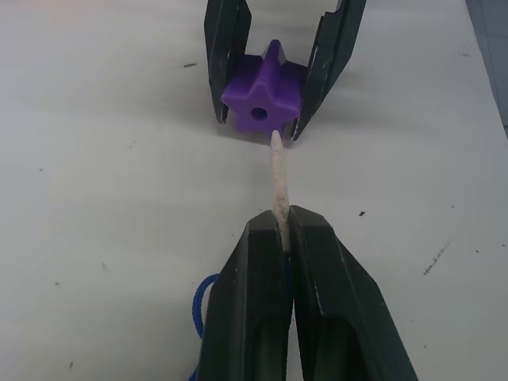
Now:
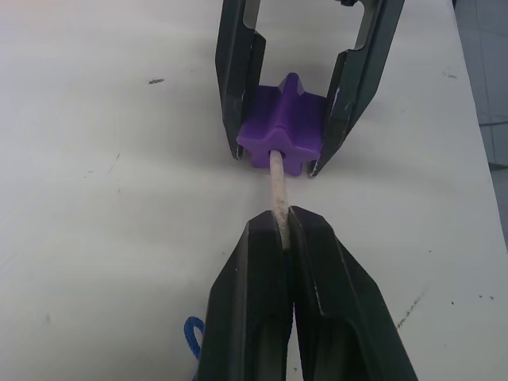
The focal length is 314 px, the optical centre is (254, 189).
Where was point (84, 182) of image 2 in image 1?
[119, 142]
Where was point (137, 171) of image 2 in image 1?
[168, 132]
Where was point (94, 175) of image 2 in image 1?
[128, 136]
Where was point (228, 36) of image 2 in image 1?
moved
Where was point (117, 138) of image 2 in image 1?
[148, 105]
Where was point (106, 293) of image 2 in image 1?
[143, 235]
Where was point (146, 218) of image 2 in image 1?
[177, 172]
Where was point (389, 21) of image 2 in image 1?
out of view
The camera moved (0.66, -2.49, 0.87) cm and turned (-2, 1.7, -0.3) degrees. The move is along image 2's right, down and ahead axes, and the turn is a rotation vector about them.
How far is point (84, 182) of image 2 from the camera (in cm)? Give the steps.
Same point in image 1: (119, 142)
Lens distortion: small
With the camera's turn undone = (119, 142) rotated by (2, -1.7, 0.3) degrees = (107, 129)
Shift in y = 129 − 182 = -53 px
Pixels from centre = 129 − 189 = -60 px
Depth = (focal length × move down − pixels from centre × move ahead) ÷ shift = (314 × (-2.49) − (-60) × 0.87) ÷ (-53) = (-781.86 − (-52.2)) ÷ (-53) = -729.66 ÷ (-53) = 13.8 cm
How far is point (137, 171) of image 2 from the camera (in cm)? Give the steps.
Same point in image 1: (168, 132)
Lens distortion: small
With the camera's turn undone = (168, 132) rotated by (2, -1.7, 0.3) degrees = (158, 120)
Shift in y = 120 − 171 = -51 px
Pixels from centre = 120 − 189 = -69 px
Depth = (focal length × move down − pixels from centre × move ahead) ÷ shift = (314 × (-2.49) − (-69) × 0.87) ÷ (-51) = (-781.86 − (-60.03)) ÷ (-51) = -721.83 ÷ (-51) = 14.2 cm
